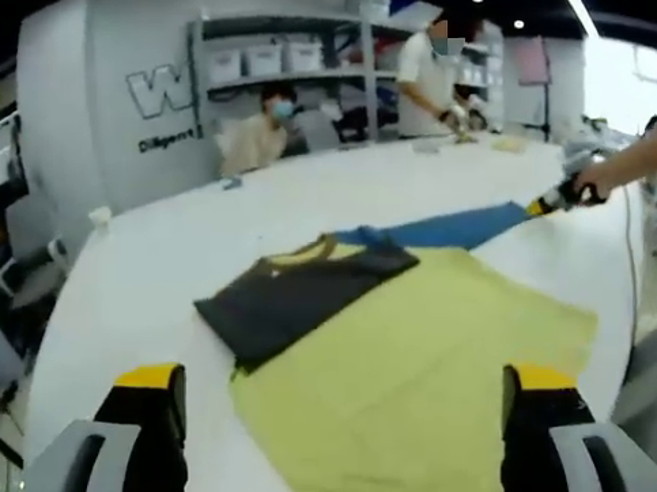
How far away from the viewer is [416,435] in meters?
0.16

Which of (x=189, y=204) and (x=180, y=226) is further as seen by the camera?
(x=189, y=204)

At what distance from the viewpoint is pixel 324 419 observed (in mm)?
172

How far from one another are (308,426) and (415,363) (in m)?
0.10

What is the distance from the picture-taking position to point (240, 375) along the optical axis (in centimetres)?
20.3

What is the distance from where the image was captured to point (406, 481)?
12.6cm

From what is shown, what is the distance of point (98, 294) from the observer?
280 mm

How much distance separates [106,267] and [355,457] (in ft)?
1.36

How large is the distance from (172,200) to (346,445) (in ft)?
2.27

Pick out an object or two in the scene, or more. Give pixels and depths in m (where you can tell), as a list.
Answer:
- white bench [148, 283]: 0.314 m
- blue template [448, 226]
- yellow garment [420, 366]: 0.214 m

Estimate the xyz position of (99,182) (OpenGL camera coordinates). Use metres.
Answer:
(-0.956, 0.256, -0.907)

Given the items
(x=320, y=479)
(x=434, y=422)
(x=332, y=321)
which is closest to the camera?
(x=320, y=479)

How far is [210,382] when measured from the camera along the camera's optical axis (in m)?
0.19

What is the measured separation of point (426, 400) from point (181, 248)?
390 mm

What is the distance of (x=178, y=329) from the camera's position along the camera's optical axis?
0.814ft

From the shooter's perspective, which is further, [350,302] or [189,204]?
[189,204]

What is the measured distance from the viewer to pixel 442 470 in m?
0.13

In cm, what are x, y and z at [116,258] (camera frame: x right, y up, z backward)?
(-33.4, -2.1, -36.6)
